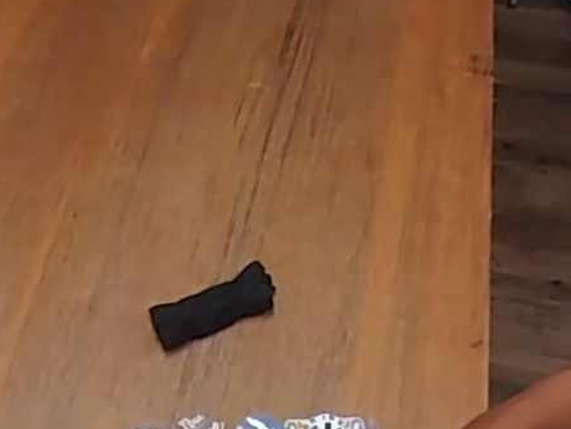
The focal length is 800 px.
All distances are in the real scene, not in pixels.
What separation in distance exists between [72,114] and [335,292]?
0.387 metres

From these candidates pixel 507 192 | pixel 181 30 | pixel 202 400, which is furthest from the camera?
pixel 507 192

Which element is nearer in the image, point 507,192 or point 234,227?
point 234,227

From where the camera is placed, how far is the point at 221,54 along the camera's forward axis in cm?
103.3

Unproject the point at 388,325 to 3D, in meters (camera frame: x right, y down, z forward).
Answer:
(0.108, 0.117, 0.833)

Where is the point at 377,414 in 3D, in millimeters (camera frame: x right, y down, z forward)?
(91, 197, 775)

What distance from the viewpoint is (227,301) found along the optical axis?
0.812 meters

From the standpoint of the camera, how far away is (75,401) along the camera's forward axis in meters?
0.779

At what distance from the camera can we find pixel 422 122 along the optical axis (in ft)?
3.266

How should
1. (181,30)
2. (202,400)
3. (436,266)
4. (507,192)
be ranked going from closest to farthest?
(202,400), (436,266), (181,30), (507,192)

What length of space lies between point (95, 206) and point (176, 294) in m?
0.148

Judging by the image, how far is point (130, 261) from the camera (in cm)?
85.1

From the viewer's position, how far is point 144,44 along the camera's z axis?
1021 millimetres

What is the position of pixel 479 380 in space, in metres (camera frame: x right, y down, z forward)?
(0.194, 0.167, 0.794)

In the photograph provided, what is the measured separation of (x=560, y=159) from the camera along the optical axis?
2043mm

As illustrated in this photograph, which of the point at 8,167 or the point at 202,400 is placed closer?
the point at 202,400

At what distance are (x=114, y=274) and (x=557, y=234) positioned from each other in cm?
134.3

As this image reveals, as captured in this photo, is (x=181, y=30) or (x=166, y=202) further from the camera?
(x=181, y=30)

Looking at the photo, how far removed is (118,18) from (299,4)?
24.4 centimetres

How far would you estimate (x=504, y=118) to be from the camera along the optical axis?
2122 millimetres

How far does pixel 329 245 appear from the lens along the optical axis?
0.884m

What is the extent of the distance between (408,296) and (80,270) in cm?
35.3

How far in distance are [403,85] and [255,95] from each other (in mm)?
189
